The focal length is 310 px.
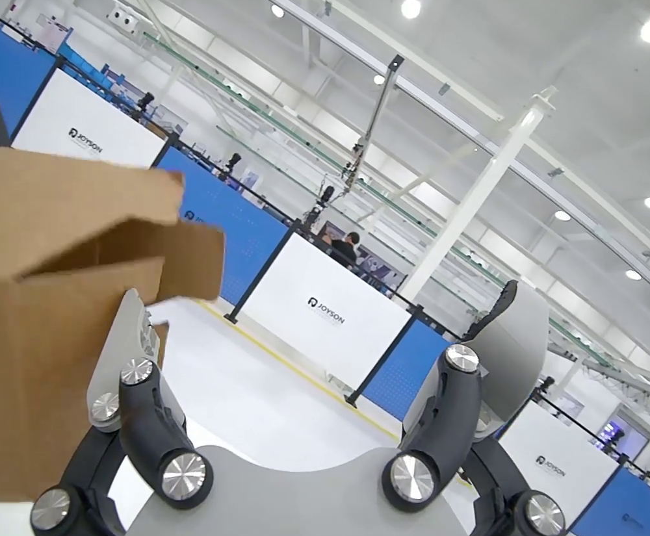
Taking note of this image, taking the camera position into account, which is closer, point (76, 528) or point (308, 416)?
point (76, 528)

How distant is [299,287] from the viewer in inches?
108.77

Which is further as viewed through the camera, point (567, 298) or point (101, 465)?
point (567, 298)

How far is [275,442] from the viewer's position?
70.00 inches

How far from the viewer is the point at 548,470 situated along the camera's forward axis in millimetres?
2840

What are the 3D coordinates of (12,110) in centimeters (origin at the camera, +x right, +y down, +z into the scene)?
(-264.5, -133.3, 243.0)

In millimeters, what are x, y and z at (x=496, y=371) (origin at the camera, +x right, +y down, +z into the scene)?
(45, 28, 85)

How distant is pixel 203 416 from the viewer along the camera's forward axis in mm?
1593

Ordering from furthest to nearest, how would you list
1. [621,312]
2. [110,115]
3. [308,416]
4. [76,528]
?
[621,312] > [110,115] > [308,416] > [76,528]

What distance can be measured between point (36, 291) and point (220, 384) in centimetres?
206.3

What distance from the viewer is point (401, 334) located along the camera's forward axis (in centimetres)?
283.1

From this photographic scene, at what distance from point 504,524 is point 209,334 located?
2596 millimetres

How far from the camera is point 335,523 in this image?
0.057m

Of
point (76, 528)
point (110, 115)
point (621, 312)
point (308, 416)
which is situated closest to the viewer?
point (76, 528)

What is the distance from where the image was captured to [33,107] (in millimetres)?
2463

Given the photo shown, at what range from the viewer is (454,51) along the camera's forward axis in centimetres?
379.4

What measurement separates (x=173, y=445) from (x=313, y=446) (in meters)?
2.184

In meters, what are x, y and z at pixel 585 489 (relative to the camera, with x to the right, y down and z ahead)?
(2.400, 2.045, 2.824)

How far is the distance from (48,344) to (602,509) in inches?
173.29

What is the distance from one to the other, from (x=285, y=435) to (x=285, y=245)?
57.40 inches

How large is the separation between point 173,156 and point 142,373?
298.1 centimetres

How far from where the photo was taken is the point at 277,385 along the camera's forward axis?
2390mm

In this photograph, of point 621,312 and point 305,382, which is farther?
point 621,312
